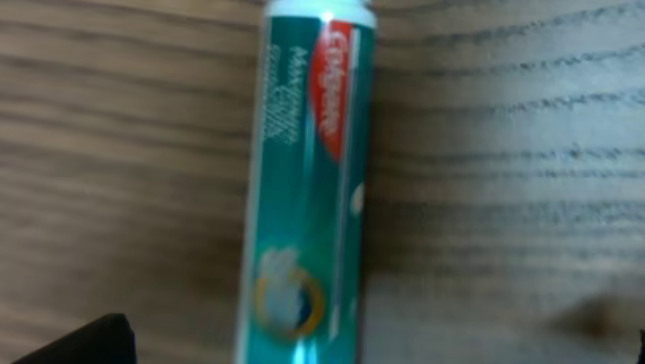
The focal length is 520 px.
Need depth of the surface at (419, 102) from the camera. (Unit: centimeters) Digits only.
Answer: 11.0
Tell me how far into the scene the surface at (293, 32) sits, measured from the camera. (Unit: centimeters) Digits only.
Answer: 9.5
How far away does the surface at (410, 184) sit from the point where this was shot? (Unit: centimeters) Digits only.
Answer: 11.3
